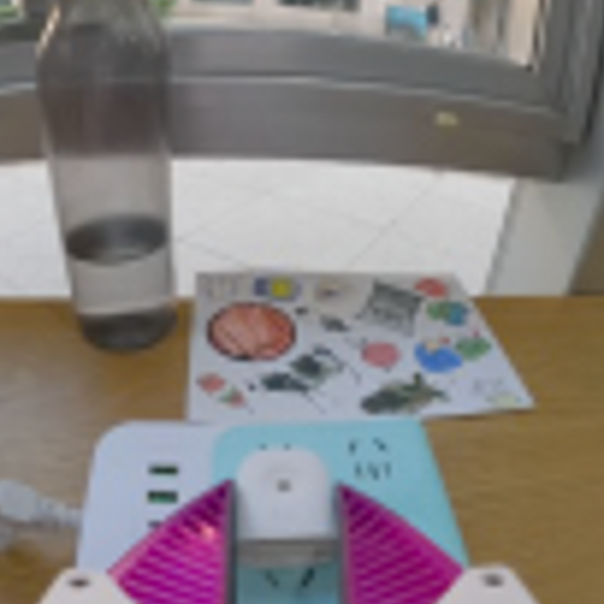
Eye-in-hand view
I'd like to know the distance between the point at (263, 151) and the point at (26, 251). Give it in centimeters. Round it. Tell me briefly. The estimated distance from the point at (26, 251) to the point at (263, 151) is 228 centimeters.
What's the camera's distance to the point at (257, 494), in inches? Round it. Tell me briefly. Along the camera's viewing axis, the point at (257, 494) is 6 inches out.
